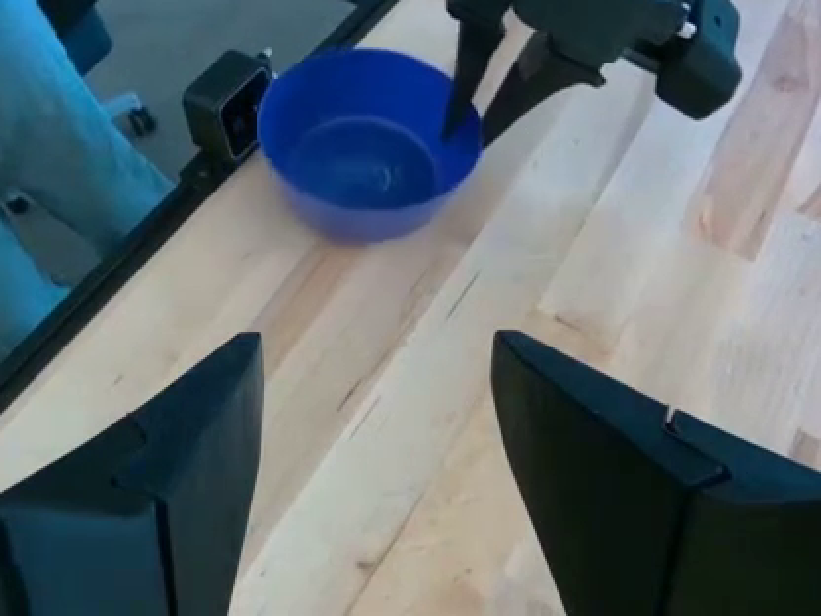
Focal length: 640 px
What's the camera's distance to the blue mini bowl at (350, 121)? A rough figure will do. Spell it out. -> three hundred ninety-one millimetres
